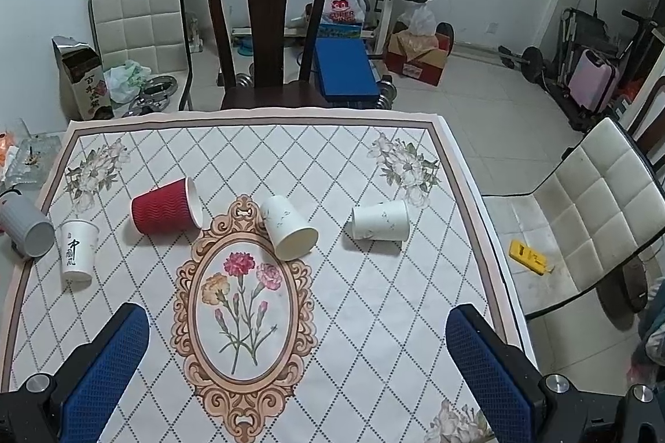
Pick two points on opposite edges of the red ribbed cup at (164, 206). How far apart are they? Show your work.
Actual size ≈ 8.0 cm
Opposite edges: (158, 187), (173, 235)
Apparent size = sqrt((173 - 158)^2 + (235 - 187)^2) = 50 px
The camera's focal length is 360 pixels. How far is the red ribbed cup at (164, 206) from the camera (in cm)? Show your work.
Depth = focal length * actual size / apparent size = 360 * 8.0 / 50 = 57.6 cm
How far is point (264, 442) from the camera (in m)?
0.399
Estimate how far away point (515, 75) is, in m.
2.403
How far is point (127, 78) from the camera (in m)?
1.194
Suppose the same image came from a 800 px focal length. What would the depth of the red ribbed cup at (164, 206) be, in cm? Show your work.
Depth = focal length * actual size / apparent size = 800 * 8.0 / 50 = 128.0 cm
